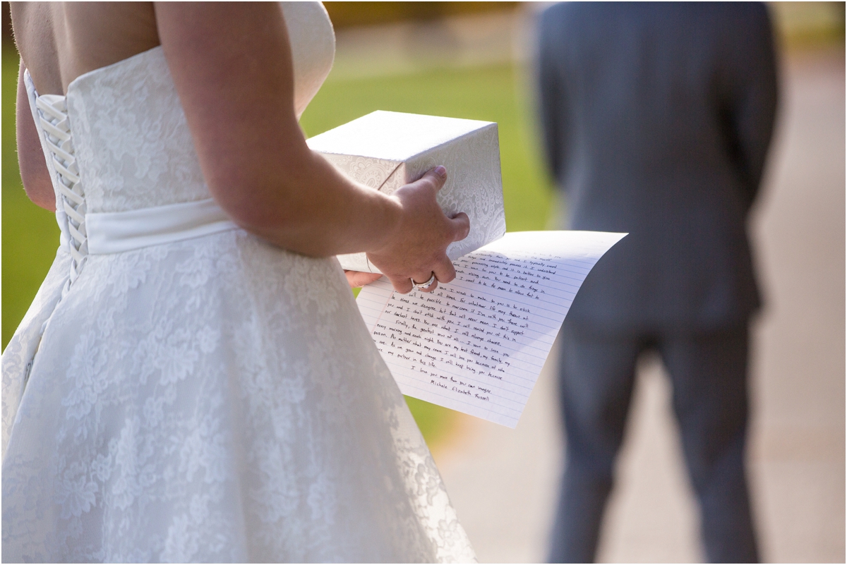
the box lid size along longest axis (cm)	15.9
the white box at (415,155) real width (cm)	14.2
